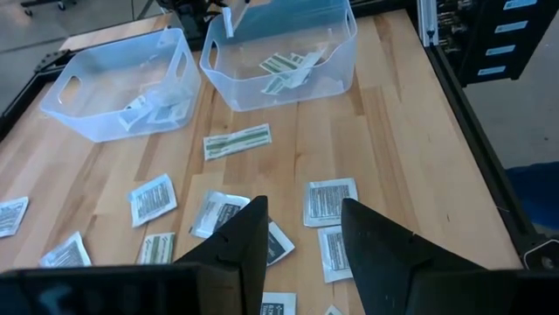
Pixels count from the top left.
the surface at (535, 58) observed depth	132.7 centimetres.
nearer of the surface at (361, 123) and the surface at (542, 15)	The surface at (361, 123).
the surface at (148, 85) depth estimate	49.5 centimetres.
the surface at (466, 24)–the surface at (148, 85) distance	55.3 centimetres.
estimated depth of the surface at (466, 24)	47.0 centimetres.
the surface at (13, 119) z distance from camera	52.4 centimetres.
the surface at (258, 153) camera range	35.3 centimetres.
